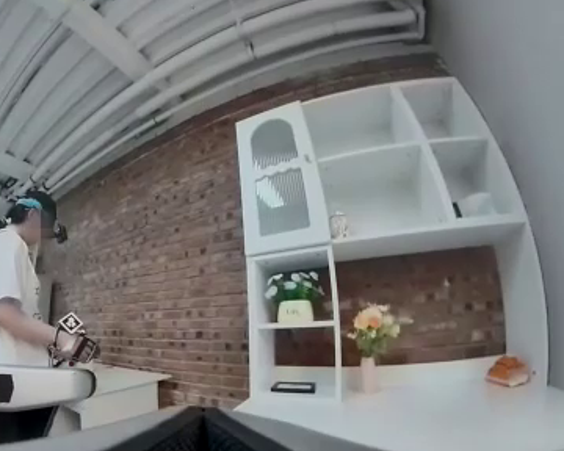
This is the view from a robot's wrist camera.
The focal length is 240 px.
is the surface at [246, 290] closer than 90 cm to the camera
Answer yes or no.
No

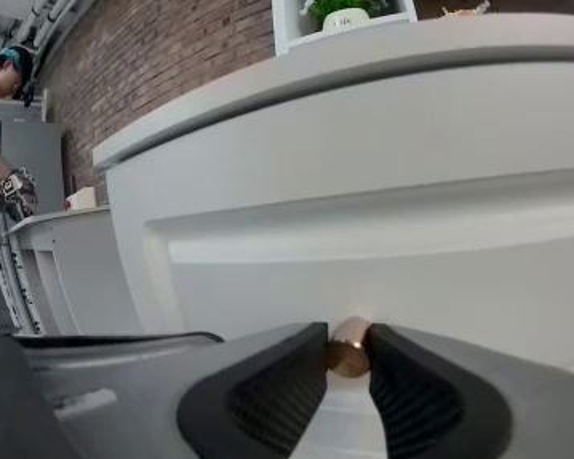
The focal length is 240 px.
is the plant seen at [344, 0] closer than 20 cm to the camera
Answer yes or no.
No

